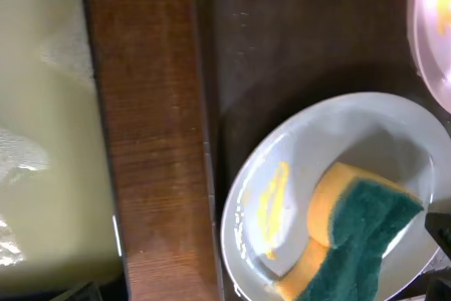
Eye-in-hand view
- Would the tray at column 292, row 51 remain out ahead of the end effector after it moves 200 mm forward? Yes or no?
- no
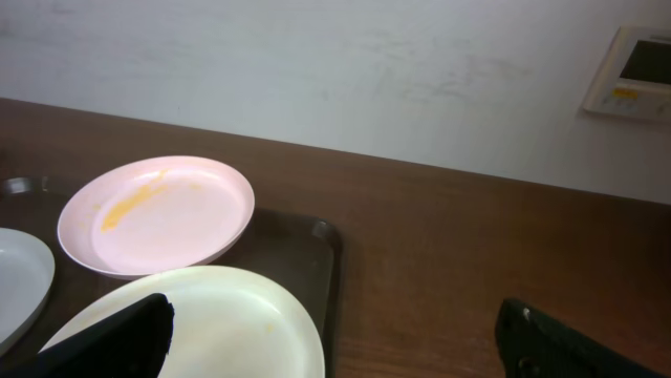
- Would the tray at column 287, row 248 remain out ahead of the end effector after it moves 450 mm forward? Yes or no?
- no
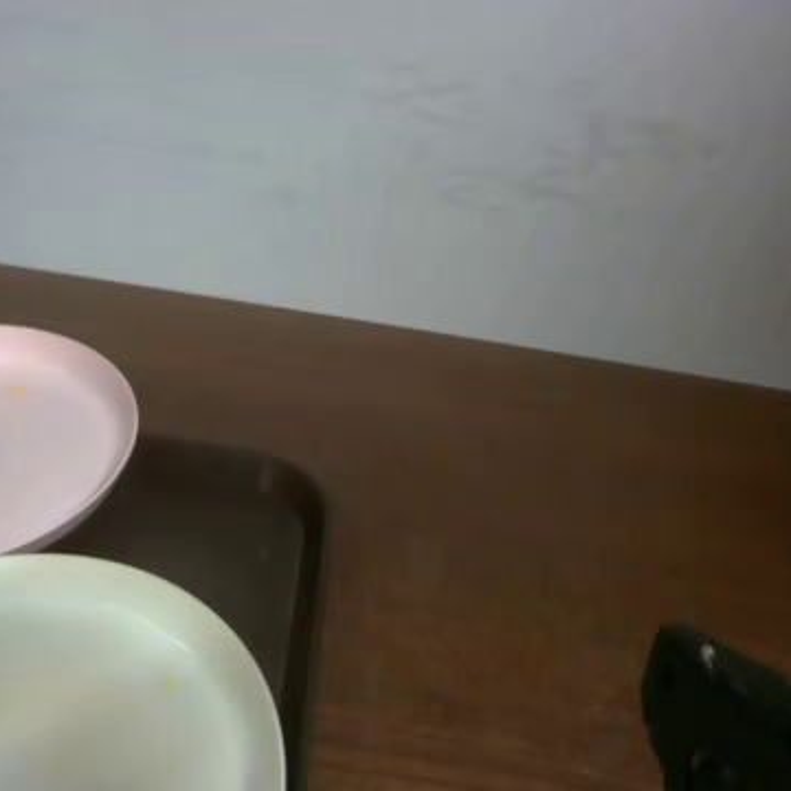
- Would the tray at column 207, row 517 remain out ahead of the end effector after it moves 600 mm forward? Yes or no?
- no
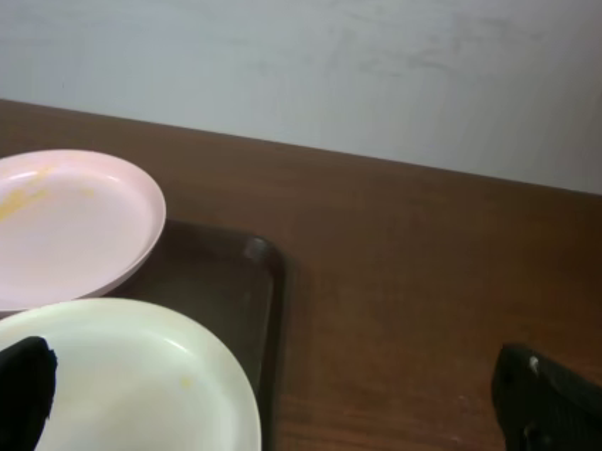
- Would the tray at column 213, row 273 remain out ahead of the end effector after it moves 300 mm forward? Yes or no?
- no
